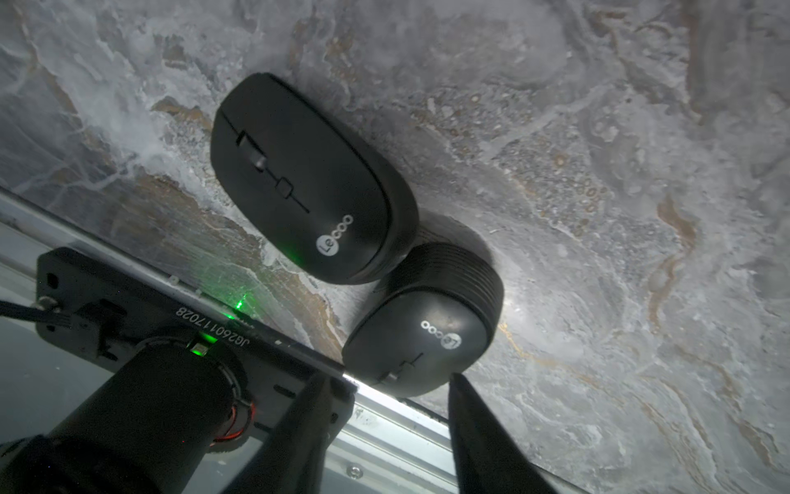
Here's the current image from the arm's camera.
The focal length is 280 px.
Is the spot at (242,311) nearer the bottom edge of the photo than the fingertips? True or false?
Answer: false
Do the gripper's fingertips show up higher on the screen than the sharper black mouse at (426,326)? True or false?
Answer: false
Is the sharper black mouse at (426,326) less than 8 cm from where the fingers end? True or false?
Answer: true
